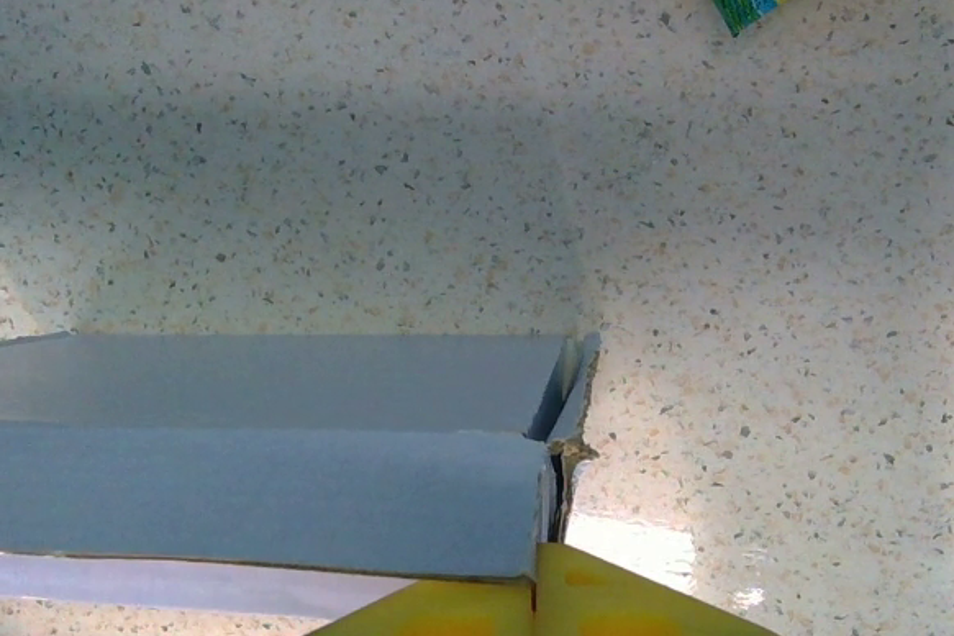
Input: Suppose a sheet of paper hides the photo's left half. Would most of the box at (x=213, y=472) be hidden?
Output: yes
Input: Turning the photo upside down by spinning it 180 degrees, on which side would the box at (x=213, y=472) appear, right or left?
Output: right
